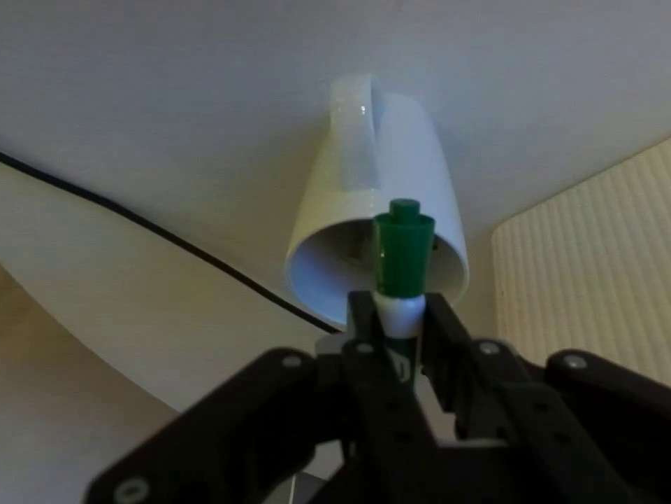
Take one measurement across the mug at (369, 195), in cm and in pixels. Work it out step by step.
Actual size ≈ 7.4 cm
Opposite edges: (299, 208), (451, 180)
Apparent size = √((451 - 299)² + (208 - 180)²) = 155 px
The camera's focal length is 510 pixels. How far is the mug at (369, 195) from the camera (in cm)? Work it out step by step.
Depth = focal length × actual size / apparent size = 510 × 7.4 / 155 = 24.3 cm
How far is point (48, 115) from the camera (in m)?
0.321
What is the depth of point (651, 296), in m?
0.240
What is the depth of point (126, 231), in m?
0.398
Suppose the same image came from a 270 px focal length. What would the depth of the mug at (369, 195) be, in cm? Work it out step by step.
Depth = focal length × actual size / apparent size = 270 × 7.4 / 155 = 12.9 cm
